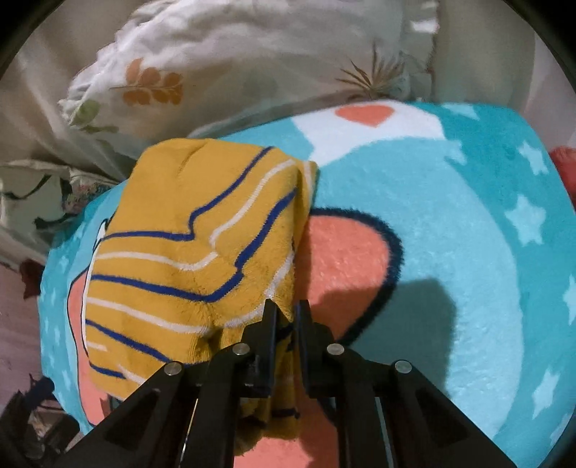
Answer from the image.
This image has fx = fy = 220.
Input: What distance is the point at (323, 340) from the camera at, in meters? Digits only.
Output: 0.081
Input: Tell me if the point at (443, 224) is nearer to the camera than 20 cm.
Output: Yes
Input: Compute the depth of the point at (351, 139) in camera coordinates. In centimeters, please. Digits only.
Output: 17.7
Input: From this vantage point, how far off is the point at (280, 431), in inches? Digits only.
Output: 3.5
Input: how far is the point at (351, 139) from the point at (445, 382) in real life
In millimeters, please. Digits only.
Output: 207
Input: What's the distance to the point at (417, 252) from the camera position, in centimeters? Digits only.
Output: 13.0
